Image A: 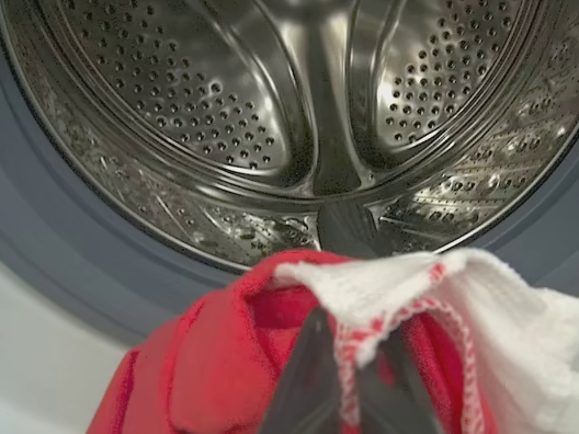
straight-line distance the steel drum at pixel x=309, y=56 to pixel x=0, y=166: 33.0 centimeters
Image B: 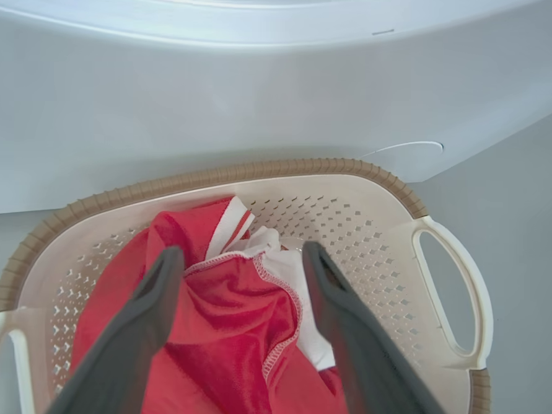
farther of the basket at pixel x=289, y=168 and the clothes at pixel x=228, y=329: the basket
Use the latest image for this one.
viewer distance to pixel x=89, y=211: 16.9 centimeters
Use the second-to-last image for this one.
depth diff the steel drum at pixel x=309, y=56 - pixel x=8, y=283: 25.4 centimeters
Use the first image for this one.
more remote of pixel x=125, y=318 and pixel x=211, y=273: pixel x=211, y=273
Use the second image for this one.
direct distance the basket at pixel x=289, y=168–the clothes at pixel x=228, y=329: 11.4 centimeters
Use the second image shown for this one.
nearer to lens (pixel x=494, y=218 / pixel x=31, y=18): pixel x=31, y=18
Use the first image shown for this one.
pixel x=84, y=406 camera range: 27.6 centimeters
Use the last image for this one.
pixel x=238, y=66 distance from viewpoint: 13.5 centimeters
